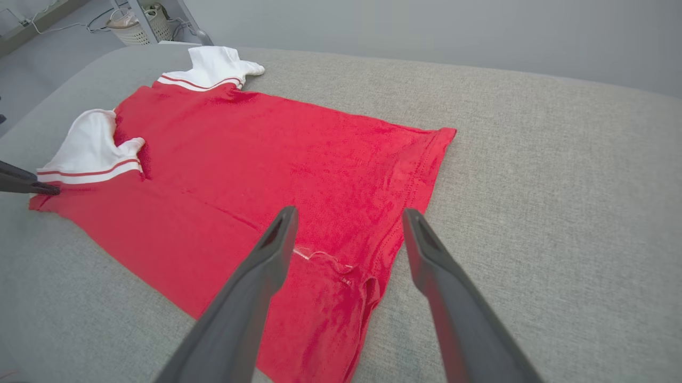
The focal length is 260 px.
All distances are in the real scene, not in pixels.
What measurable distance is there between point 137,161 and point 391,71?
1.088ft

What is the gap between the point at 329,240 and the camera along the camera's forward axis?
21.7 cm

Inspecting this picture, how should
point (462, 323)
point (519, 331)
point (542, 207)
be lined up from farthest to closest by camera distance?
point (542, 207)
point (519, 331)
point (462, 323)

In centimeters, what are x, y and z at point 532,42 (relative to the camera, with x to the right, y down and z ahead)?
(32.0, -24.7, 41.3)

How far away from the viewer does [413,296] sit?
18.8 centimetres

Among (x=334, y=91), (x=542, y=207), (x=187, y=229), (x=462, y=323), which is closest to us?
(x=462, y=323)

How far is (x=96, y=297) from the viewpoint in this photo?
0.240m

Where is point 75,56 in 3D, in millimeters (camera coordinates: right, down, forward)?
(-1843, -960, 1730)

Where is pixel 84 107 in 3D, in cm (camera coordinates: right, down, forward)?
(-42.2, -14.2, 41.7)

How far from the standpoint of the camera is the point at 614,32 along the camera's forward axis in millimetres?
349

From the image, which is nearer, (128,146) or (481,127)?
(481,127)

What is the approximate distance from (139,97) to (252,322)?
45.0 centimetres

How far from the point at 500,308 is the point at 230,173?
0.264m

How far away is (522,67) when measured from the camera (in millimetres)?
451

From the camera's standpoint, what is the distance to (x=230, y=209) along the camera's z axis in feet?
0.821

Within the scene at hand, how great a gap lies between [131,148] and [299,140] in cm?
20.8

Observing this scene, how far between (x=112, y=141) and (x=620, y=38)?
2.347 feet

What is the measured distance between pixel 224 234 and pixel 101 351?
0.480 feet

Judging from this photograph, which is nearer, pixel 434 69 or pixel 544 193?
pixel 544 193

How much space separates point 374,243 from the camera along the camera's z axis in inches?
7.71

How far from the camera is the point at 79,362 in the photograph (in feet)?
0.723

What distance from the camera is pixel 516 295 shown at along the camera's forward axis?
0.178 meters

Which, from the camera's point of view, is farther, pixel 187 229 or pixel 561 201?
pixel 187 229
